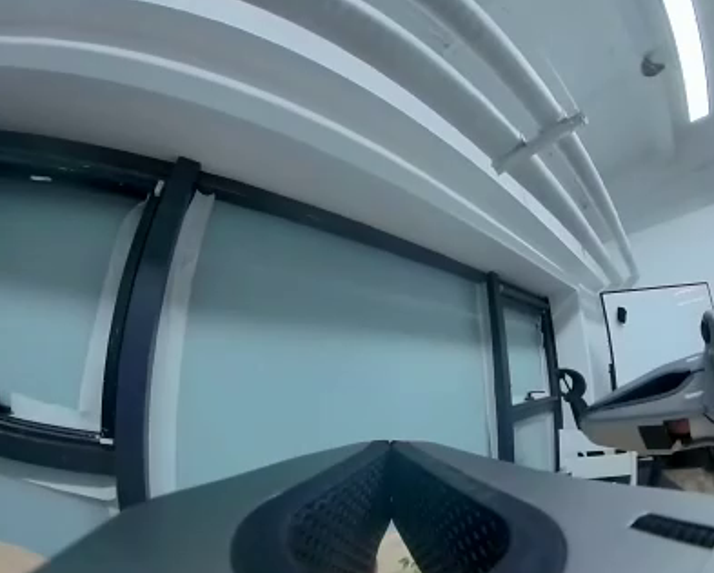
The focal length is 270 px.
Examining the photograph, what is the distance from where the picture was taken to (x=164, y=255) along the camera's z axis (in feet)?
2.321

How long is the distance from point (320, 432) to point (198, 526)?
944 millimetres

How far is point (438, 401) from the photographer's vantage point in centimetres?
118.1

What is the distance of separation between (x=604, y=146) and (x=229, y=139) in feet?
10.071

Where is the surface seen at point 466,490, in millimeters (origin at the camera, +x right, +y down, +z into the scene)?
(31, 61, 65)

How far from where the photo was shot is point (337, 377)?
970 millimetres

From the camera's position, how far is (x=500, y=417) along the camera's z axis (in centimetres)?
130.4

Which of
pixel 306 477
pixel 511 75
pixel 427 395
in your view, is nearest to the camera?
pixel 306 477

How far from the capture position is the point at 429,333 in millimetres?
1274

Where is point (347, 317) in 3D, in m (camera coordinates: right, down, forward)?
(-0.037, 0.121, 1.069)

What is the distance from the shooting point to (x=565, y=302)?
189.4 cm

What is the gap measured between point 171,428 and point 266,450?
293 millimetres

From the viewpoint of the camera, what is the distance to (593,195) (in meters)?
1.084

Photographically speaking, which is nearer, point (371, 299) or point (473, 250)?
point (371, 299)

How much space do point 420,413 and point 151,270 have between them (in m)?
1.123

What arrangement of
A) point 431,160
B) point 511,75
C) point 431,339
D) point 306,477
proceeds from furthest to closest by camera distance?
point 431,339 > point 431,160 > point 511,75 > point 306,477

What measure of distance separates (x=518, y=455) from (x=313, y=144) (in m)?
1.984

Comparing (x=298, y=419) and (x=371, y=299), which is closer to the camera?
(x=298, y=419)

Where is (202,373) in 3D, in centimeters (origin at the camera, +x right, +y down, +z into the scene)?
(-47.0, 25.4, 75.9)

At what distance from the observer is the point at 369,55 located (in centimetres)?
65.9

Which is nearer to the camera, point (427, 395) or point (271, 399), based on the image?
point (271, 399)

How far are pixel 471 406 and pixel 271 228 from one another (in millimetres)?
1284

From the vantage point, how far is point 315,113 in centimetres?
84.7
